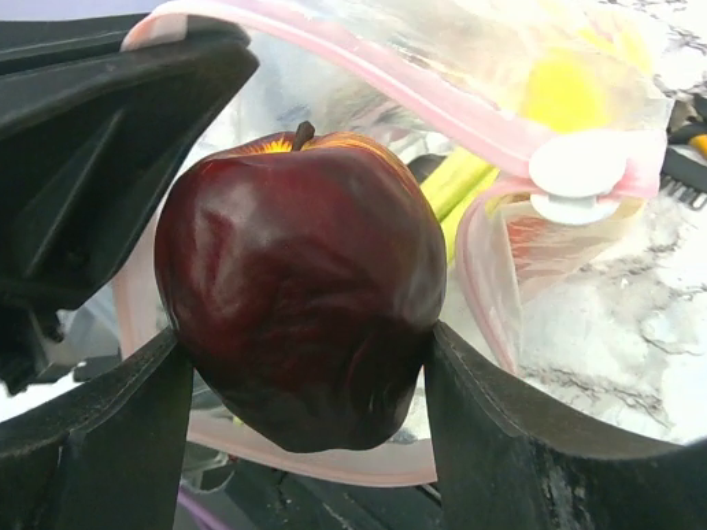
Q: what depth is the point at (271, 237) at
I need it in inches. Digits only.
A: 4.2
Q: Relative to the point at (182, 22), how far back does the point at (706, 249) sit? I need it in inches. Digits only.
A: 8.4
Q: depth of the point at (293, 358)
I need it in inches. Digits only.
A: 4.6
